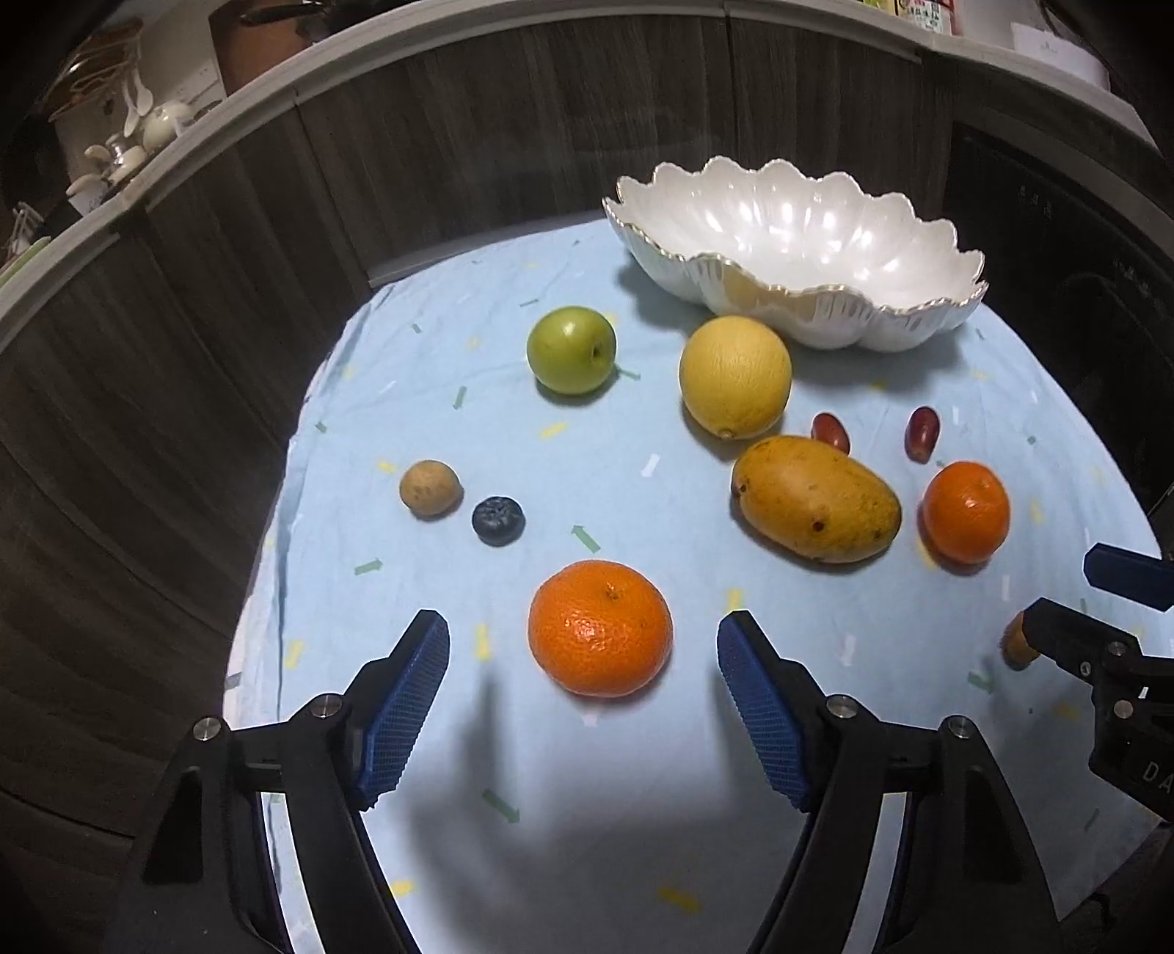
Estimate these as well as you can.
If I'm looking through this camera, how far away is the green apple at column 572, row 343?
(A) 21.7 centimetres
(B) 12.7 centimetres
(A)
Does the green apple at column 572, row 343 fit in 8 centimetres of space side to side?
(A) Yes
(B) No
(A)
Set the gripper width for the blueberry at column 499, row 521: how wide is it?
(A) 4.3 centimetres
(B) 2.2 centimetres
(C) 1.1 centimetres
(B)
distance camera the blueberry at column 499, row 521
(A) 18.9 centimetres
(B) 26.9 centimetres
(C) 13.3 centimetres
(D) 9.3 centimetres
(A)
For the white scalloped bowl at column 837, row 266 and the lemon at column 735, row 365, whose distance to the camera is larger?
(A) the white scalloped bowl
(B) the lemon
(A)
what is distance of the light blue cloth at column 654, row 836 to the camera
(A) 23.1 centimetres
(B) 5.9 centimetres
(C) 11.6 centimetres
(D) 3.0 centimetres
(C)
